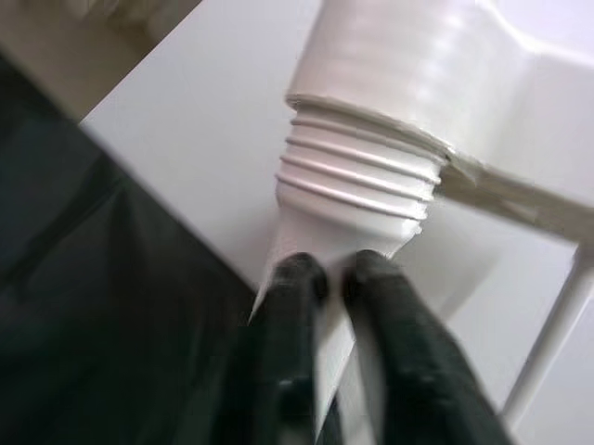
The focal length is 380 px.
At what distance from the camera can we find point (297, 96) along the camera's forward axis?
0.09 metres

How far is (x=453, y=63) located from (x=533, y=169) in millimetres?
42

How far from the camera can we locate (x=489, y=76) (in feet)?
0.31

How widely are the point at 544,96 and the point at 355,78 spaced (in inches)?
2.29

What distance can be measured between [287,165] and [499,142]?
60 mm

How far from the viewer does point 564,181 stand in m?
0.11

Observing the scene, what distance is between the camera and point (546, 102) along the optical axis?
0.10m

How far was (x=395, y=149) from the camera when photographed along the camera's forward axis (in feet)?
0.29

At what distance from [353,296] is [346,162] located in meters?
0.03

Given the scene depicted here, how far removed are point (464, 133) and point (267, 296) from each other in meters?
0.06

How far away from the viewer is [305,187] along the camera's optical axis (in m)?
0.09

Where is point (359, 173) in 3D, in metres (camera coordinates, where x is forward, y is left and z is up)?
(0.090, -0.014, 0.012)

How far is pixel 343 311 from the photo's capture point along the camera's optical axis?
0.347 ft

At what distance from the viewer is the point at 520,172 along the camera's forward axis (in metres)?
0.11

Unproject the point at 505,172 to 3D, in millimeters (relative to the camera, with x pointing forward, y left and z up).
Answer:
(108, -59, 14)

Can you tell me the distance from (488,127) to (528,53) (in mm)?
24

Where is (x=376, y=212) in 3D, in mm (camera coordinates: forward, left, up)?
(91, -18, 2)

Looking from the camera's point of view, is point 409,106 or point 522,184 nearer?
point 409,106

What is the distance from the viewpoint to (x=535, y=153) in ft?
0.35
